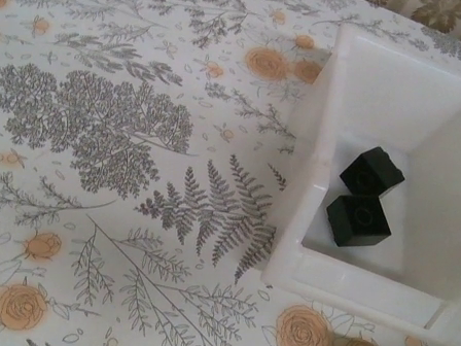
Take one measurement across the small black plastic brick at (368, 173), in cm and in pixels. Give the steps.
True span ≈ 3.2 cm
Edge pixels: (357, 158), (384, 193)
Span in the image = √((384 - 357)² + (193 - 158)²) = 44 px
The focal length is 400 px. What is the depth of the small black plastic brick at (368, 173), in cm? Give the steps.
Distance = focal length × true span / span in the image = 400 × 3.2 / 44 = 29.1 cm
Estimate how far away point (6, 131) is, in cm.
27.7
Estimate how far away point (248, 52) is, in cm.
35.9
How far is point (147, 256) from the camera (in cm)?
25.9
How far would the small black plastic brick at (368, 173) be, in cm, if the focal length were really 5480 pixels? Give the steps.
Distance = focal length × true span / span in the image = 5480 × 3.2 / 44 = 398.5 cm
